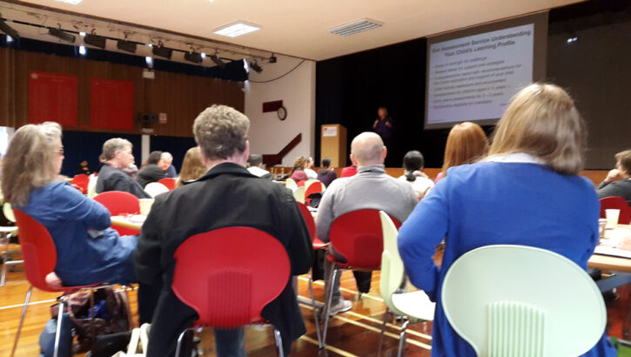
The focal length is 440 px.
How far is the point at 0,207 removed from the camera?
14.6ft

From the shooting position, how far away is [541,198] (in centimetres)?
119

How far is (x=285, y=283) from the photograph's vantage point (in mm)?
1582

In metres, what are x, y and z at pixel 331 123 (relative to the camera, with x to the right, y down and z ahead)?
(0.42, -1.49, 11.95)

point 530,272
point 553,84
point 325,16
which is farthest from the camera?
point 325,16

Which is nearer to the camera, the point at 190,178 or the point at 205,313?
the point at 205,313

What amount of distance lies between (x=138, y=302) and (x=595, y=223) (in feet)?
7.25

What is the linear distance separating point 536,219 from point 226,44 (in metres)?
10.9

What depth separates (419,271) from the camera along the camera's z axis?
1.33m

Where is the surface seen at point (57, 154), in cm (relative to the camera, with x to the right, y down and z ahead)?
(-130, -12, 224)

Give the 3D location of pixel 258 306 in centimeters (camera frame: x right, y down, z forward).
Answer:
(-20, 46, 158)

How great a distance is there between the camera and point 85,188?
8719 mm

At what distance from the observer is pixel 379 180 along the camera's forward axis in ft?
9.20

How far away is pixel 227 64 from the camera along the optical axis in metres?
14.4

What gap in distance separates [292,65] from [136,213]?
33.7 ft

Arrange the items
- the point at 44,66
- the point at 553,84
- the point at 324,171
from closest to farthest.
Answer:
1. the point at 553,84
2. the point at 324,171
3. the point at 44,66

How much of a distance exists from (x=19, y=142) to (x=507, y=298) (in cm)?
226

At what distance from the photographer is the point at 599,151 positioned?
755cm

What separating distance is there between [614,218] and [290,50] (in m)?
9.54

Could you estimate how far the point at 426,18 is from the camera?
8.49 metres

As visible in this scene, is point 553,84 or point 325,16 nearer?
point 553,84

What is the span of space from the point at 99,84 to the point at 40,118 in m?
1.79

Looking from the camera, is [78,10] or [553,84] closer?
[553,84]
